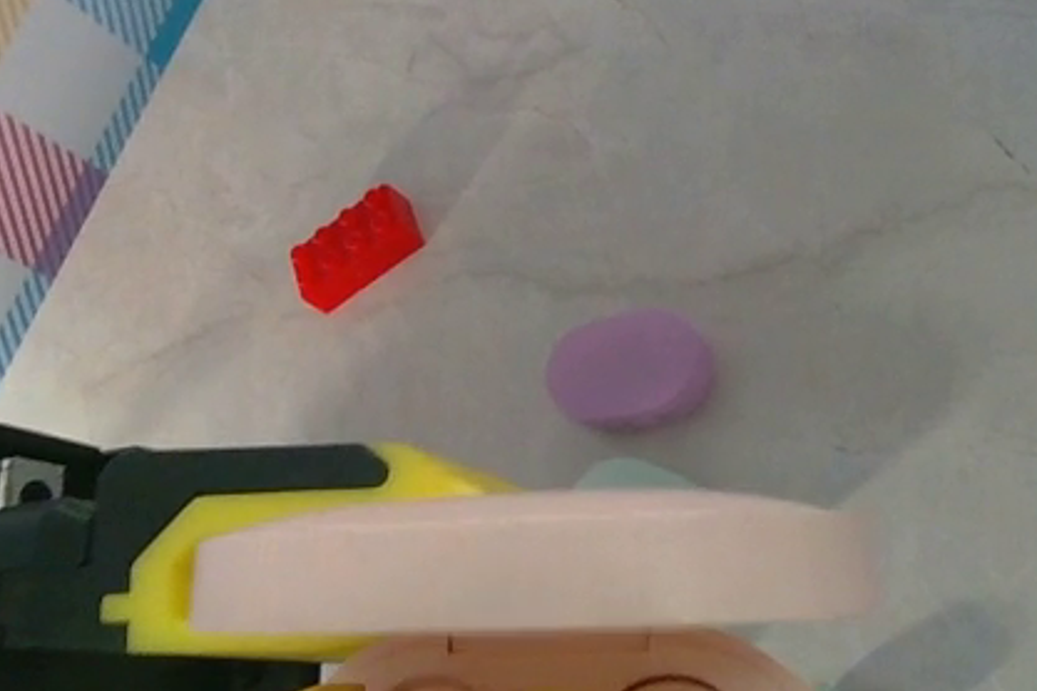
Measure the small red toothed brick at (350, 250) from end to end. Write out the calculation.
Actual span ~ 6.7 cm
Opposite edges: (298, 288), (411, 207)
Span in the image = sqrt((411 - 298)**2 + (288 - 207)**2) = 139 px
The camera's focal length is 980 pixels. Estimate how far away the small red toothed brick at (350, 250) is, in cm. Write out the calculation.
Distance from the camera = focal length * actual span / span in the image = 980 * 6.7 / 139 = 47.2 cm
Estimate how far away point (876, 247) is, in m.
0.34
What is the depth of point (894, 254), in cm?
33.9
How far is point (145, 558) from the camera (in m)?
0.12
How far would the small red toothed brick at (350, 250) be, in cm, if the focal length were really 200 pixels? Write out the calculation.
Distance from the camera = focal length * actual span / span in the image = 200 * 6.7 / 139 = 9.6 cm
